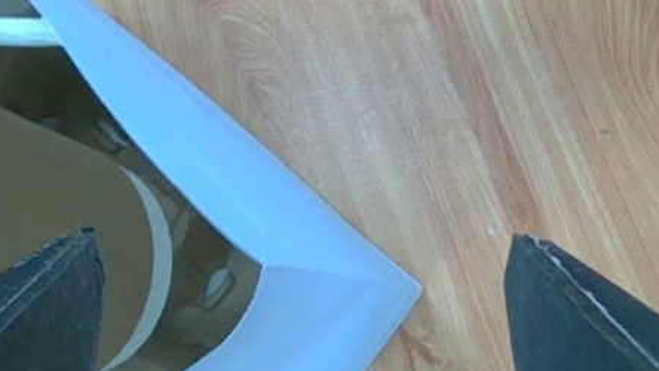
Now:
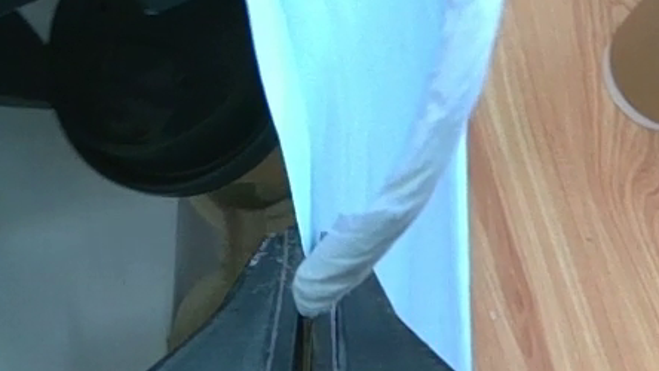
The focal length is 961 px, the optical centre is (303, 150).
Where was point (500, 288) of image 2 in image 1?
[499, 200]
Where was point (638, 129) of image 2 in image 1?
out of view
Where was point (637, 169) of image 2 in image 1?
out of view
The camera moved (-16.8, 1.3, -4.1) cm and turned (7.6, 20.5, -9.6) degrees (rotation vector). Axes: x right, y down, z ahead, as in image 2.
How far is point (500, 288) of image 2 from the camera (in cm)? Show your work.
Match in image 1: (499, 200)
Lens distortion: small
Without the rotation = (499, 200) rotated by (-7.6, -20.5, 9.6) degrees = (131, 333)
Parallax in x = 131 - 500 = -369 px
Pixels from centre = 131 - 303 = -172 px
Depth = (focal length * move right - pixels from centre * move ahead) / parallax = (961 * (-16.8) - (-172) * (-4.1)) / (-369) = (-16144.8 - 705.2) / (-369) = -16850 / (-369) = 45.7 cm
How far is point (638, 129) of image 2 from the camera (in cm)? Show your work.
Match in image 1: out of view, so can't triangulate
Depth by eye ~ 49.5 cm
